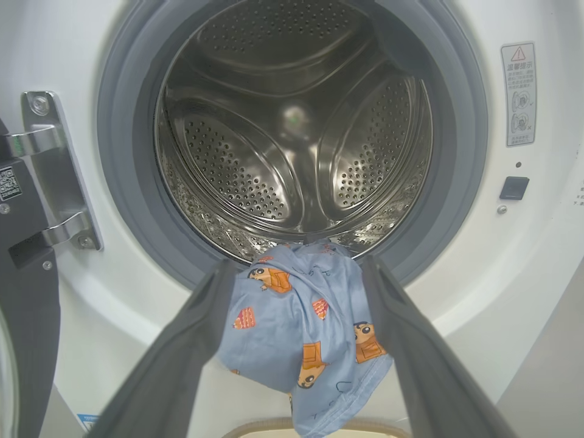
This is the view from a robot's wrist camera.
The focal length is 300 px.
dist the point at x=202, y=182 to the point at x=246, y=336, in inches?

17.7

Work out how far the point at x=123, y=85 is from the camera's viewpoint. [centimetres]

24.2

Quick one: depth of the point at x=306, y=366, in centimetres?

28.9

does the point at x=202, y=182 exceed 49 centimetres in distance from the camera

Yes.

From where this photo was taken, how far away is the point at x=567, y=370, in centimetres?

62.2

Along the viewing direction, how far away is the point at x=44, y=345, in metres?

0.247

